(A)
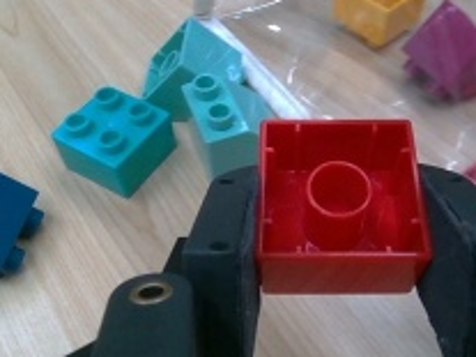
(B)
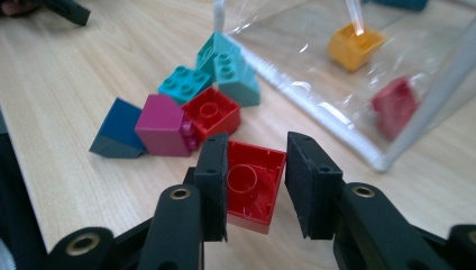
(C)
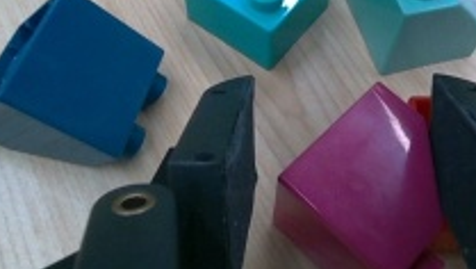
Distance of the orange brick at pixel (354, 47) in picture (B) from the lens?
20.1 cm

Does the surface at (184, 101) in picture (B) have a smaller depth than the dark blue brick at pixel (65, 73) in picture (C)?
no

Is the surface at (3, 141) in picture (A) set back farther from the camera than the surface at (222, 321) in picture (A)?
yes

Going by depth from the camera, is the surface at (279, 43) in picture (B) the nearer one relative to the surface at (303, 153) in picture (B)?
no

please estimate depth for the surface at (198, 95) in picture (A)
18.3 cm

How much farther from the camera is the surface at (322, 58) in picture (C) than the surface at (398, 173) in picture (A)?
3.9 cm

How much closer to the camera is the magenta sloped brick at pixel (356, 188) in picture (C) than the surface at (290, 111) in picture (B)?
10.7 cm

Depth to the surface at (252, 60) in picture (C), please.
14.5 cm

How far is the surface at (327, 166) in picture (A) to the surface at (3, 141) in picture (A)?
16.6 cm

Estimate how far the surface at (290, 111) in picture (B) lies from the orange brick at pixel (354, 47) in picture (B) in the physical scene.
7.6 cm

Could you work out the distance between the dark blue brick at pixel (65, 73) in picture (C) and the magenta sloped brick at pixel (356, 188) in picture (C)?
6.9 cm

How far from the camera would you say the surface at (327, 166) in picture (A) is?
9.6 cm

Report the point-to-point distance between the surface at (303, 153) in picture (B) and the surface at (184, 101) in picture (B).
12.1 cm

